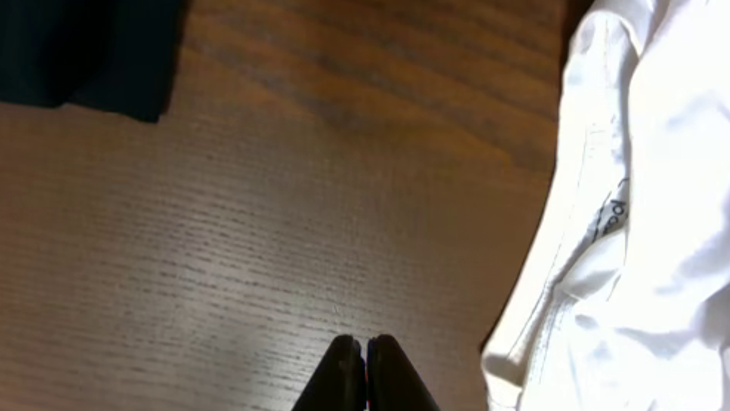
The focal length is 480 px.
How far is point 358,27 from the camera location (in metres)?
0.190

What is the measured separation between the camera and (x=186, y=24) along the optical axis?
0.184 metres

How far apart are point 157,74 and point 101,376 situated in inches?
5.35

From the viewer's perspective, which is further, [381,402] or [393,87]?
[393,87]

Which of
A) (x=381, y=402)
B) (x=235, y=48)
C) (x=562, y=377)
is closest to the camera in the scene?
(x=381, y=402)

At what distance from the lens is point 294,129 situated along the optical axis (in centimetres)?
19.7

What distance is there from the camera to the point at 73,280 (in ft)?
0.667

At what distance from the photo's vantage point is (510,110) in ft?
0.671

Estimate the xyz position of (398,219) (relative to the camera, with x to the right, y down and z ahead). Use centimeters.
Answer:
(1.5, 0.6, 21.1)

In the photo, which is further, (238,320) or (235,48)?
(238,320)

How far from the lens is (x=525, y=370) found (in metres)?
0.224

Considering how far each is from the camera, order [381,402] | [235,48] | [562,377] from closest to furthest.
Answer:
[381,402]
[235,48]
[562,377]

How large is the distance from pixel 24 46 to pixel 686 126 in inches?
9.75

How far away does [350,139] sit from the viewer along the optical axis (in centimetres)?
20.1

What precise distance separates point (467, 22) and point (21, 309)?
223 mm

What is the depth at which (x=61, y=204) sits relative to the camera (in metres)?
0.195

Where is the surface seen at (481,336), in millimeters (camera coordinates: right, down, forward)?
(55, 62, 228)

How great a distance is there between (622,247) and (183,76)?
19.4 cm

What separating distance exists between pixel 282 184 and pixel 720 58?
0.619 feet

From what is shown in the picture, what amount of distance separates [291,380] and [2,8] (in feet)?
0.602

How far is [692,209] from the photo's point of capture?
7.94 inches

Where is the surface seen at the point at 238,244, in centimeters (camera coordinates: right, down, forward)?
(-5.4, 1.7, 20.7)

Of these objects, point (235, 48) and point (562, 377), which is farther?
point (562, 377)
